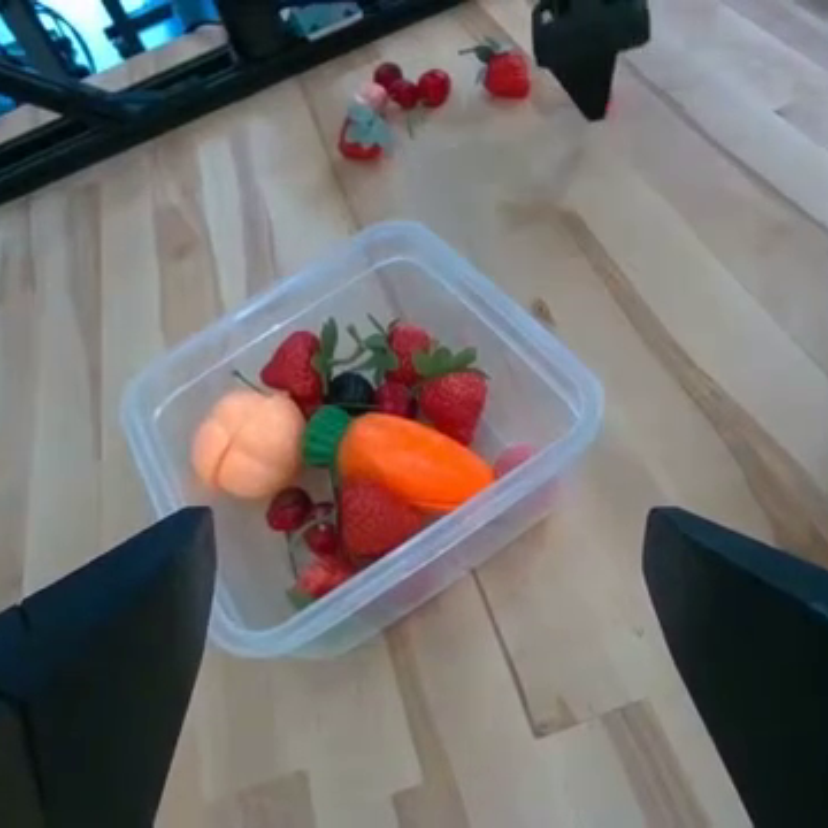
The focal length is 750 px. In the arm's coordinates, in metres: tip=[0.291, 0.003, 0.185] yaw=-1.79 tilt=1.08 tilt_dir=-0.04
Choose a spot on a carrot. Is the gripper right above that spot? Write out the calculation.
Carrot: pixel (387, 449)
Spot straight below the gripper: (590, 818)
Gap right in the image ≈ -0.059 m
Gap up in the image ≈ 0.139 m
Image right, in the arm's axes = (cos(yaw), sin(yaw)) = (cos(-1.79), sin(-1.79)) = (-0.217, -0.976)
Image up, in the arm's axes = (-sin(yaw), cos(yaw)) = (0.976, -0.217)
Move = gap right × image right + gap up × image up = -0.059 × (-0.217, -0.976) + 0.139 × (0.976, -0.217) = (0.148, 0.027) m
Goal = tip + move = (0.291, 0.003) + (0.148, 0.027) = (0.439, 0.030) m
Distance to move = √(0.148² + 0.027²) = 0.150 m
Lined up (within 0.02 m)? 0.150 ≥ 0.02, so no
